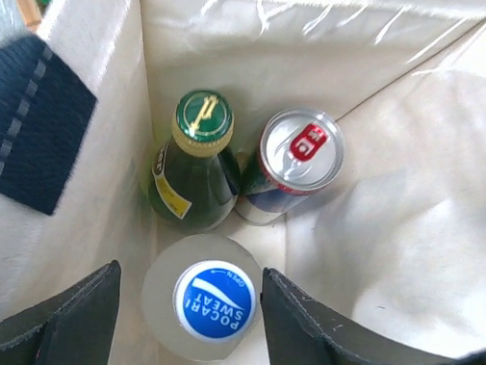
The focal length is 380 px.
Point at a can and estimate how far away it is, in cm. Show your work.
Pixel: (297, 159)
Opposite edges: (255, 153), (325, 185)
Size in the image = √((325 − 255)² + (185 − 153)²) = 77 px
Real size ≈ 4.6 cm
Distance = focal length × real size ÷ size in the image = 380 × 4.6 ÷ 77 = 22.7 cm
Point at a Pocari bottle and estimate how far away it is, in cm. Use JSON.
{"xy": [201, 287], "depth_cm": 13.2}
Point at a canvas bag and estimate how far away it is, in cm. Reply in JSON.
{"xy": [336, 56], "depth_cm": 17.5}
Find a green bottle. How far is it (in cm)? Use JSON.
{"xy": [194, 169], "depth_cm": 20.3}
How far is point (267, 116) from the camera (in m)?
0.236
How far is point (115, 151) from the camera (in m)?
0.165
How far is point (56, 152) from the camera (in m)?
0.105
